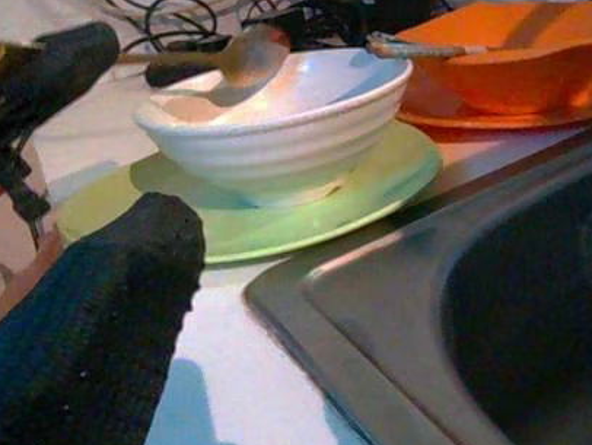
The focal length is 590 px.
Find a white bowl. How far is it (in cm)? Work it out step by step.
Position in the image: (287, 146)
Edge pixels: (170, 157), (399, 106)
Span in the image = sqrt((399 - 170)^2 + (157 - 106)^2) = 235 px
True span: about 12.0 cm
Distance from the camera = focal length * true span / span in the image = 590 * 12.0 / 235 = 30.1 cm
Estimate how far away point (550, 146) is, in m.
0.366
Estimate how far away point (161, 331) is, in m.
0.082
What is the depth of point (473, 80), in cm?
38.5
